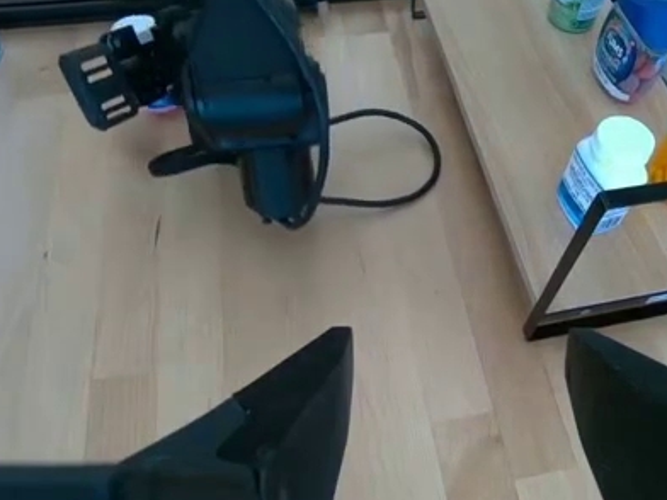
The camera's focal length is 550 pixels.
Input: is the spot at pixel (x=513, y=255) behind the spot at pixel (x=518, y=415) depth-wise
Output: Yes.
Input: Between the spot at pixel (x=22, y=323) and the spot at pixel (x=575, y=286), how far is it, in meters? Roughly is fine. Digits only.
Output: 0.42
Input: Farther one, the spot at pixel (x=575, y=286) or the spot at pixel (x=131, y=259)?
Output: spot at pixel (x=131, y=259)
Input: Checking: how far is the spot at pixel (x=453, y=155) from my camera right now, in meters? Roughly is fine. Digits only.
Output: 0.52
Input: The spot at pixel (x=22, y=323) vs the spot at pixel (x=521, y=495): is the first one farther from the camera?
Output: Yes.
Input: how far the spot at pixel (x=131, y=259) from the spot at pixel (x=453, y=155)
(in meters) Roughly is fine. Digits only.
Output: 0.30
